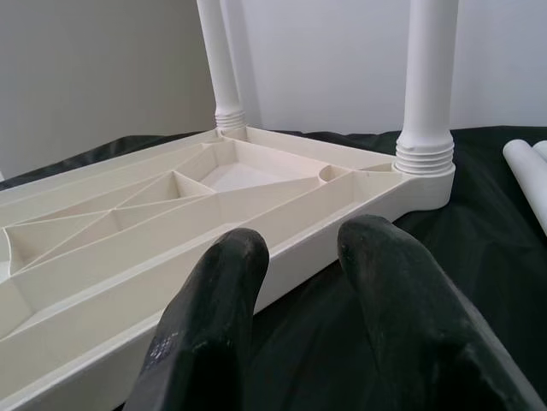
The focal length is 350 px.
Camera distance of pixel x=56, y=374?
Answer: approx. 15.2 centimetres
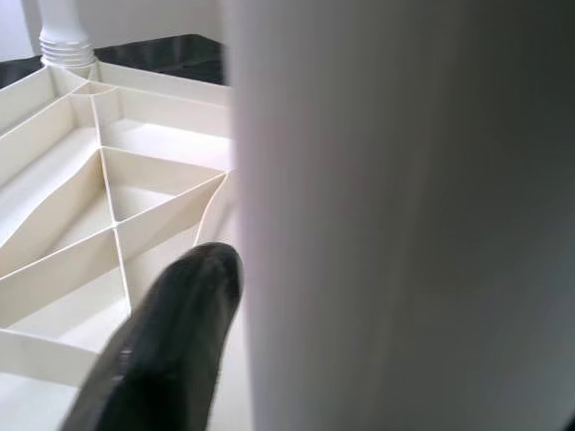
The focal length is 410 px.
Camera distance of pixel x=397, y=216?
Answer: approx. 5.7 centimetres
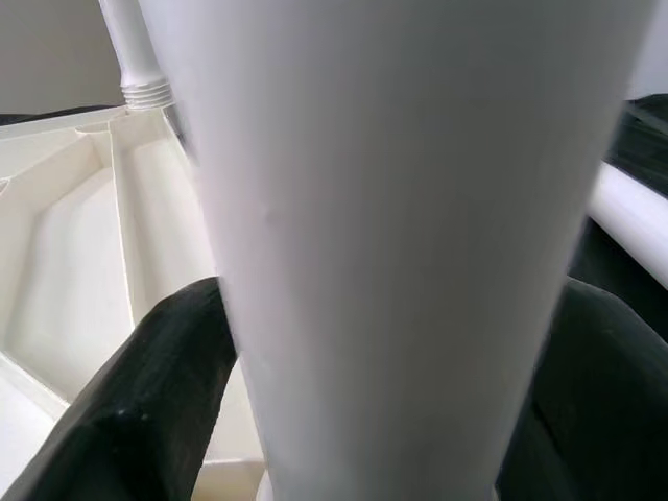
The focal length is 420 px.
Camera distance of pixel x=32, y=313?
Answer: approx. 20.5 centimetres
